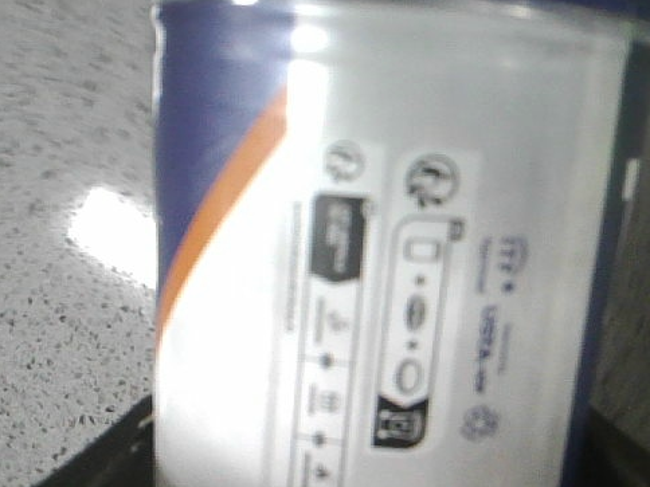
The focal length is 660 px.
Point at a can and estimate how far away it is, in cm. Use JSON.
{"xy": [396, 145], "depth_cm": 6.5}
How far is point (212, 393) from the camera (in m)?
0.07
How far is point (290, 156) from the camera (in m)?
0.07
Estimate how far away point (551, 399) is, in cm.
7.5
